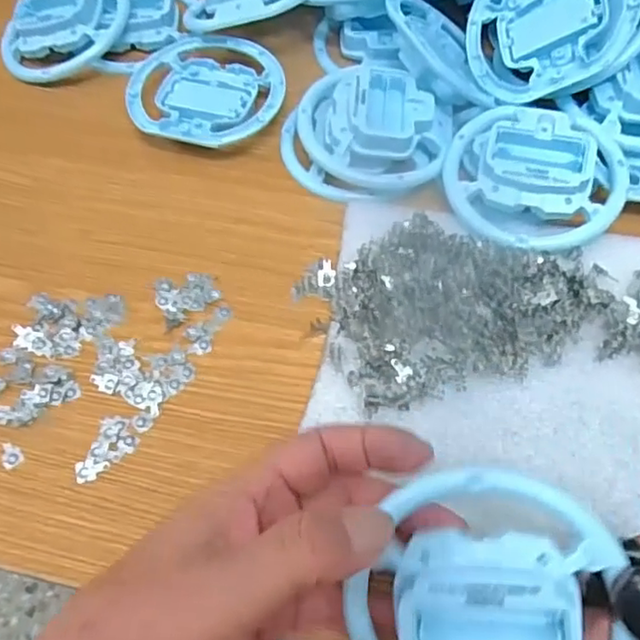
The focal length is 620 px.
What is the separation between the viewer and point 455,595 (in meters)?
0.214

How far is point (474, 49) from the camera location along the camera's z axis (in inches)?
16.53

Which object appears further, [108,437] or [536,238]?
[536,238]

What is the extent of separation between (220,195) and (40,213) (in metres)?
0.122

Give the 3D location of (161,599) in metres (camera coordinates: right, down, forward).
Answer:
(-0.050, 0.088, 0.196)

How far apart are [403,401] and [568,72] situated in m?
0.231

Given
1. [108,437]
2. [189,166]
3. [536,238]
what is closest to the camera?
[108,437]

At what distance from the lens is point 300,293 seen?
0.364 metres

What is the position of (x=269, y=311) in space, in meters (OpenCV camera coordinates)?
(-0.029, -0.005, 0.360)

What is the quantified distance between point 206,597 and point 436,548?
85 mm

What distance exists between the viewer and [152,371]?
34.2 centimetres

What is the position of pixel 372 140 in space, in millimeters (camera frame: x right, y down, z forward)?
(32, -111, 385)

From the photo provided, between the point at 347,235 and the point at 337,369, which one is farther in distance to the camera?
the point at 347,235

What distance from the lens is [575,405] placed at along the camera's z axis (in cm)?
31.8

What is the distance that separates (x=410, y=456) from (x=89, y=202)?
0.943 feet

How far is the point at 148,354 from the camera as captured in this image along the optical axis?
1.140 feet

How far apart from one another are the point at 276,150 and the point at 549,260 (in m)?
0.191

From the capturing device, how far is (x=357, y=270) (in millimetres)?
349

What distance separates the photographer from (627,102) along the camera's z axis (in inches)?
15.35

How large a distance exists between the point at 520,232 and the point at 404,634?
229 mm

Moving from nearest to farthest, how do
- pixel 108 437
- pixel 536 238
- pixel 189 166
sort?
pixel 108 437 < pixel 536 238 < pixel 189 166

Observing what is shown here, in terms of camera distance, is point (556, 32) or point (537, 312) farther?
point (556, 32)

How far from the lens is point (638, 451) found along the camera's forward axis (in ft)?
0.999
